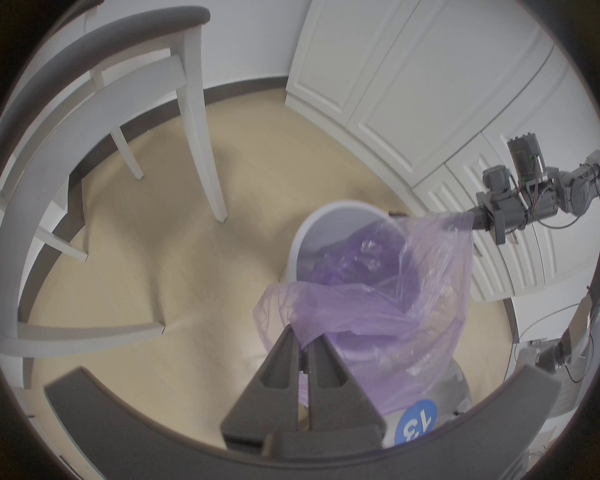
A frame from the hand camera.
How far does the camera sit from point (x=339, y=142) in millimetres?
703 mm from the camera.
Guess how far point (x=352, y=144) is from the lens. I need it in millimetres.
It's about 667 mm away.
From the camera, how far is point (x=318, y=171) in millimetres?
About 589 mm.
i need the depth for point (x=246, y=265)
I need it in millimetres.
402 mm.
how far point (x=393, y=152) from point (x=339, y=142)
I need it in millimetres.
roughly 272 mm
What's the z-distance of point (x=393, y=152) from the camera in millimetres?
It's 548 mm away.
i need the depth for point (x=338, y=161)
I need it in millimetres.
It's roughly 645 mm from the lens.
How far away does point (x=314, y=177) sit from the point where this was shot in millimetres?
Maybe 570 mm.
